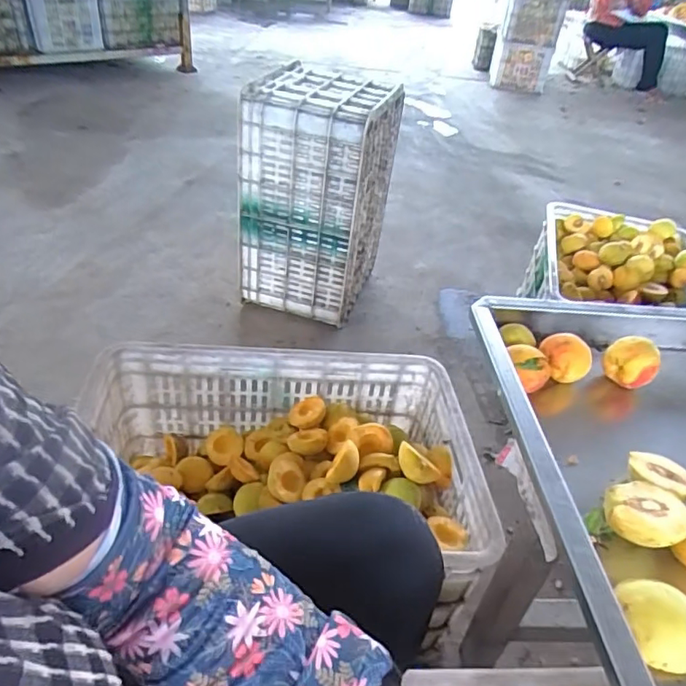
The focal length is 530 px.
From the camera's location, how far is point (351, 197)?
108.9 centimetres

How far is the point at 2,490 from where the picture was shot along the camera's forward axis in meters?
0.217

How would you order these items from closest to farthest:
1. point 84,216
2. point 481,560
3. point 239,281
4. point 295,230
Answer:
1. point 481,560
2. point 295,230
3. point 239,281
4. point 84,216

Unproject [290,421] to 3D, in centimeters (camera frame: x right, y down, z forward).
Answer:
(-8.3, 12.4, 83.6)

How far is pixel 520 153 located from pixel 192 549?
251.6cm

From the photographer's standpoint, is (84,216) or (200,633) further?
(84,216)

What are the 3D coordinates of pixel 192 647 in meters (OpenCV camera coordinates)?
(-0.085, 0.172, 0.298)

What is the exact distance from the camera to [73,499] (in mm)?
252

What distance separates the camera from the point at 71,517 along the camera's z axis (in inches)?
9.68

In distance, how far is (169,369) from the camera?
0.813 m

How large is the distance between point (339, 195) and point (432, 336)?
438mm

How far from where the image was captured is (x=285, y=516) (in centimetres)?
44.4

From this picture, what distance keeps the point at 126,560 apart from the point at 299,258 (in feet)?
3.223

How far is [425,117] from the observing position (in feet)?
8.742

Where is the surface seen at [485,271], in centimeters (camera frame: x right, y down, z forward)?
(42.3, -21.3, 160.6)

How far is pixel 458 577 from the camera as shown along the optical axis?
62.9 cm

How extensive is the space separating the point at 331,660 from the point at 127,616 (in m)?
0.121

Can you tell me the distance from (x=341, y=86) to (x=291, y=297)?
0.476m

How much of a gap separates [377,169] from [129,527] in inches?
40.25

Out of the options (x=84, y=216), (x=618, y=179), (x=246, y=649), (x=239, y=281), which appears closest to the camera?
(x=246, y=649)

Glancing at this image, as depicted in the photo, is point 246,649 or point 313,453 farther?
point 313,453

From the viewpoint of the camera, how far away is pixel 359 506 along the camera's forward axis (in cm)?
44.1

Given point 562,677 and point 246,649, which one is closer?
point 246,649
